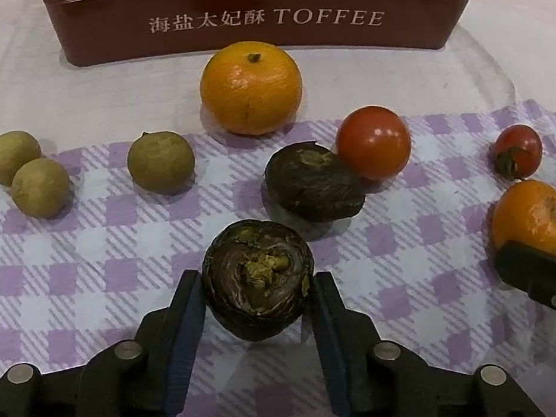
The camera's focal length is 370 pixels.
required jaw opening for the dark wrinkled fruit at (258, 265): 3.4cm
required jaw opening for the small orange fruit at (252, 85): 4.0cm
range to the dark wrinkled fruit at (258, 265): 11.1cm
